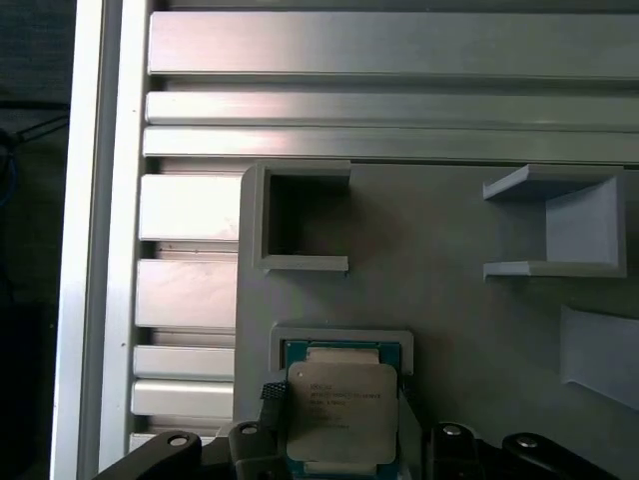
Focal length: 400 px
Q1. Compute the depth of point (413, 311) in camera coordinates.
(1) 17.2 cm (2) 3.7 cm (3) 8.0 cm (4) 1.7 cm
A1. 1

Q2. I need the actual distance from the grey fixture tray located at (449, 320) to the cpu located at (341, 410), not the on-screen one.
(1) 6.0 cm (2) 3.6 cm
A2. 1

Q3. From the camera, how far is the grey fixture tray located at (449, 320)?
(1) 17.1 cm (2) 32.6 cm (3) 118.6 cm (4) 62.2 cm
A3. 1

